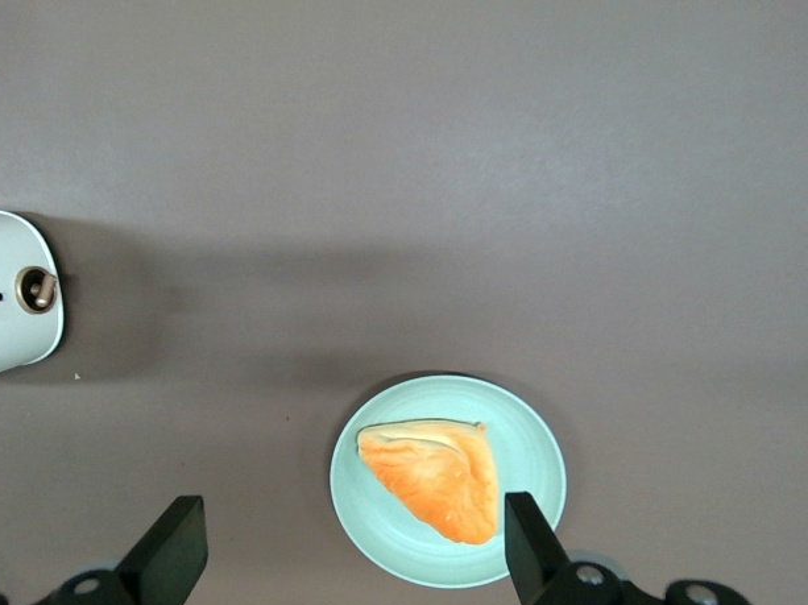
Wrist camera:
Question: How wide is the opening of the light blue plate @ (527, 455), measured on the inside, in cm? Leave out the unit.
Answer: 19.0

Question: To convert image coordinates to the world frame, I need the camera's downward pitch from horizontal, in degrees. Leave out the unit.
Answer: 80

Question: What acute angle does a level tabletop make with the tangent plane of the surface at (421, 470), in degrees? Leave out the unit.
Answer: 20

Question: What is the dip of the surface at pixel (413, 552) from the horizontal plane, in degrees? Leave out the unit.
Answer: 15

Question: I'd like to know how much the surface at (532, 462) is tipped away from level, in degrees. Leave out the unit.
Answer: 9

